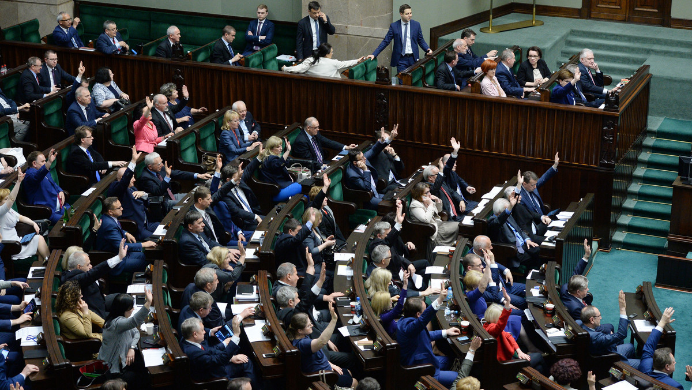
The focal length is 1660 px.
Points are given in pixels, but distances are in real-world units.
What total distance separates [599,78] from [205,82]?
4.92m

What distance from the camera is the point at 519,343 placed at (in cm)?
1321

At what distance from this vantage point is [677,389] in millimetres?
11070

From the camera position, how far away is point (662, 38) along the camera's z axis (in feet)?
78.4

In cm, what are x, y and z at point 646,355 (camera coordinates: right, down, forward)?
(219, 117, 1212)

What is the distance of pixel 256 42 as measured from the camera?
76.0 feet

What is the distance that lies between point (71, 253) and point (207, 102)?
866cm

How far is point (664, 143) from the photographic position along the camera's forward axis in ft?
66.2

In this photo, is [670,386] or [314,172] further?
[314,172]

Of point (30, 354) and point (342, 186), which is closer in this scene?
point (30, 354)

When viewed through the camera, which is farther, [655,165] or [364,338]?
[655,165]

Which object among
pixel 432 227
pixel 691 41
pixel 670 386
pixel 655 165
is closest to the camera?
pixel 670 386

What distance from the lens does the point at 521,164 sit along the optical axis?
18.7m

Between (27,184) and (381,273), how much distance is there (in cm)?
443

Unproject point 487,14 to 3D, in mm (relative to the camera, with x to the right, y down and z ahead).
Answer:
(2236, -2846, 26219)

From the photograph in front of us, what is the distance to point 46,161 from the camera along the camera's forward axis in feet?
52.5

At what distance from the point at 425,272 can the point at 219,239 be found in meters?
2.18

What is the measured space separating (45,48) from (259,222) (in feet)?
22.8

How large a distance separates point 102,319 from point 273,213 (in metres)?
3.37

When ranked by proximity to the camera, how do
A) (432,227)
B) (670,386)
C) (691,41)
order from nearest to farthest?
(670,386)
(432,227)
(691,41)

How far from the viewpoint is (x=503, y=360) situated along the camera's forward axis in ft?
39.2

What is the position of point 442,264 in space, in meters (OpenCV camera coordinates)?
(0.86, 0.62, 14.79)

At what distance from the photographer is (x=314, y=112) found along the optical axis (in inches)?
802
